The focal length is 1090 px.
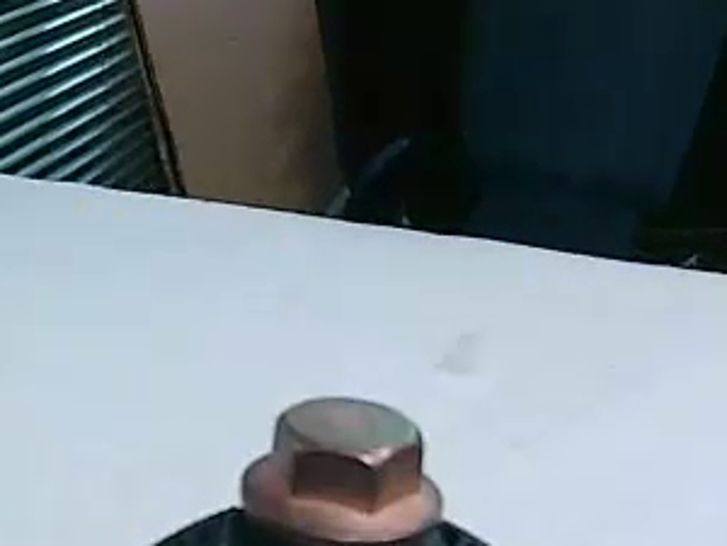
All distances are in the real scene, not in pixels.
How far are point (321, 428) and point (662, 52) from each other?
1.628 feet

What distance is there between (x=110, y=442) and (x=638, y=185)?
1.124ft

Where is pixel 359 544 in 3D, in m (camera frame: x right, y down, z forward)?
(0.000, 0.029, 0.113)

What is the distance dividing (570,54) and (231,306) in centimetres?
23.0

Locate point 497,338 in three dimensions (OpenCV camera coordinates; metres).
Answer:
(0.055, 0.027, 0.446)

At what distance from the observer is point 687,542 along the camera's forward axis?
328mm

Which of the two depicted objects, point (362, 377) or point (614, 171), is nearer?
point (362, 377)

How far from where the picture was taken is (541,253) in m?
0.513

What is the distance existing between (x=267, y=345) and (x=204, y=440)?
0.069m

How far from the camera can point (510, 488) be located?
354 millimetres

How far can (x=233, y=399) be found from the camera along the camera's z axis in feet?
1.343

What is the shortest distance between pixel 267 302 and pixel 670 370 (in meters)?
0.172

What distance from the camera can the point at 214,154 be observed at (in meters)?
1.799

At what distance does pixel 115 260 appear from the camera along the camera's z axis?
1.708ft

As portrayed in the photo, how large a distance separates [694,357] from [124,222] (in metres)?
0.288

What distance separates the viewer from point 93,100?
164.7cm

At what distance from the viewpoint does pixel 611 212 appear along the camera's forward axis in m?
0.614

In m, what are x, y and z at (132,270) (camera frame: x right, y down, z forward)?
(-0.107, -0.001, 0.509)

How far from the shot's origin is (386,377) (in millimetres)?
421
